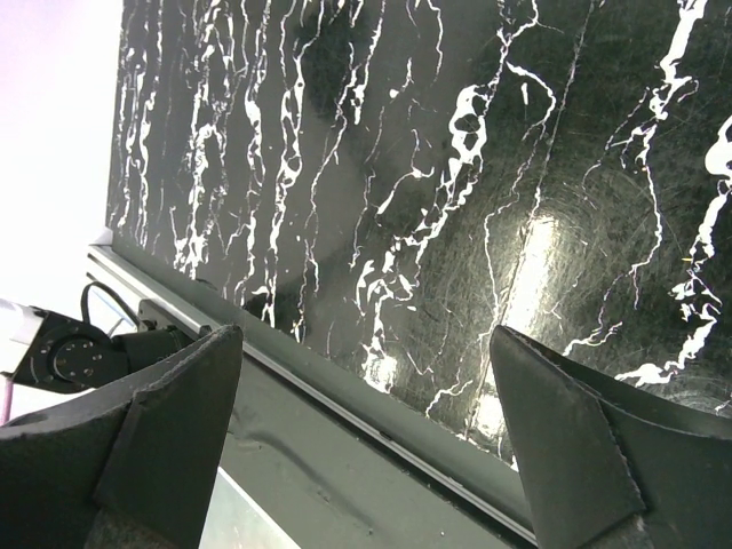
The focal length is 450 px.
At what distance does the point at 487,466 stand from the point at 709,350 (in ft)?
0.43

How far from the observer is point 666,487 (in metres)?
0.06

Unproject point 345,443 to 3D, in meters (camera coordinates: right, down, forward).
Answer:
(-0.018, 0.121, 0.331)

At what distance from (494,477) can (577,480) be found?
19.0cm

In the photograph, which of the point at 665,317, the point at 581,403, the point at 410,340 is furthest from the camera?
the point at 410,340

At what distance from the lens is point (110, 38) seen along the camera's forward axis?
592 mm

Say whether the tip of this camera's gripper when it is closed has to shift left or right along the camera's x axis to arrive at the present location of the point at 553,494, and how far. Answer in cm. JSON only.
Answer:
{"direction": "right", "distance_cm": 4.3}

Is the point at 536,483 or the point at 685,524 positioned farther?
the point at 536,483

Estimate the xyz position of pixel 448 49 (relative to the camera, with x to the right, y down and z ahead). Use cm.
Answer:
(4.7, -13.8, 26.7)

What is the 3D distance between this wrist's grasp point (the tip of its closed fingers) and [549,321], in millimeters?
128

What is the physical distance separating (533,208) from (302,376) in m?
0.23

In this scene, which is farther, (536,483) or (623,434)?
(536,483)

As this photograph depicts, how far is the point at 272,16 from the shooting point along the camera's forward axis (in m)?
0.37

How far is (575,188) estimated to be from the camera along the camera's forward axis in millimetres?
223

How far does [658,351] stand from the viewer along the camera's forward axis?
202 mm

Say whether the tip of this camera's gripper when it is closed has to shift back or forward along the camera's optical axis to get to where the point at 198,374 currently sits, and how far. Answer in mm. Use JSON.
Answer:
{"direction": "back", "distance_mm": 38}

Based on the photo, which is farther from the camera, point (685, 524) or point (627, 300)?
point (627, 300)

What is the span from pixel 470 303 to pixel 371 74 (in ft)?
0.56

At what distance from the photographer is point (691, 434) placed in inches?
2.44

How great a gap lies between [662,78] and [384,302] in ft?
0.63

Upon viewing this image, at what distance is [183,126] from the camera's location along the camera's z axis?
0.47m

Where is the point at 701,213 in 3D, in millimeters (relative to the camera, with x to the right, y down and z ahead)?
(142, -28, 190)

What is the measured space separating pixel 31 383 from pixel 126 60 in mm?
418

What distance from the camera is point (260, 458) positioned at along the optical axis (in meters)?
0.40

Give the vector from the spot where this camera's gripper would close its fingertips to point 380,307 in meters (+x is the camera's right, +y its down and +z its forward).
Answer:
(0.008, 0.000, 0.158)

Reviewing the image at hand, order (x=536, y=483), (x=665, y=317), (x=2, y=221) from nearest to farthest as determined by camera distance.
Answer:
(x=536, y=483) < (x=665, y=317) < (x=2, y=221)

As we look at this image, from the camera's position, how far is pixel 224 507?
0.44 m
